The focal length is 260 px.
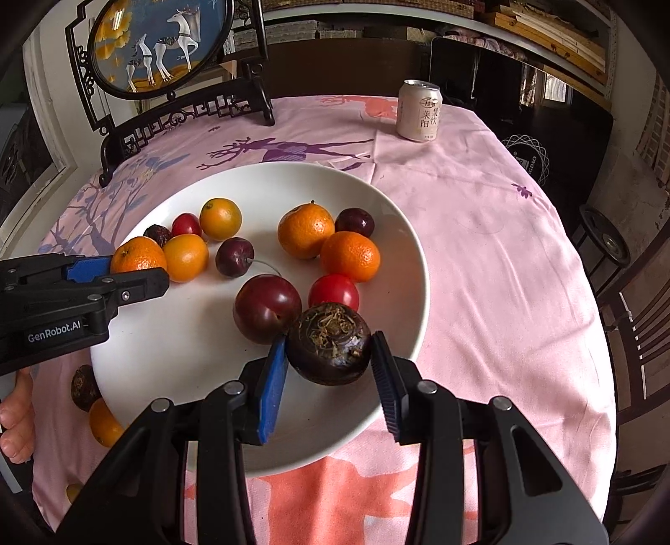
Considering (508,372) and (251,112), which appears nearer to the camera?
(508,372)

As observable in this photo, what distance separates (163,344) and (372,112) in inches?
18.59

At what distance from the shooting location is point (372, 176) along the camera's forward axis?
25.3 cm

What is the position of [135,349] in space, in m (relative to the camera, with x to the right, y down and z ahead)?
(-0.146, 0.057, 0.145)

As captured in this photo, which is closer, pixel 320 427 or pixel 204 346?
pixel 320 427

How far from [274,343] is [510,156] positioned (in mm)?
419

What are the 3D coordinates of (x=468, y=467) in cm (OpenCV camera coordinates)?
(7.9, 11.2, 10.1)

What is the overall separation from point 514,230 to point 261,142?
13.60 inches

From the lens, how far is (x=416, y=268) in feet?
0.494

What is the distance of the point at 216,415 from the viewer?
0.061m

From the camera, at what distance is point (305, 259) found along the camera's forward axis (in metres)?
0.191

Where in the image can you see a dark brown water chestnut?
[329,342]

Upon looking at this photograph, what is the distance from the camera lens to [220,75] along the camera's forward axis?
0.837m

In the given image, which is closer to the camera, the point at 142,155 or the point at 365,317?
the point at 365,317

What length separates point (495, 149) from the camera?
12.25 inches

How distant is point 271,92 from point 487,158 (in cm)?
102.3

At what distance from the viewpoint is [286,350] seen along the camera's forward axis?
111 millimetres

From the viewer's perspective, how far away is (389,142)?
12.57 inches
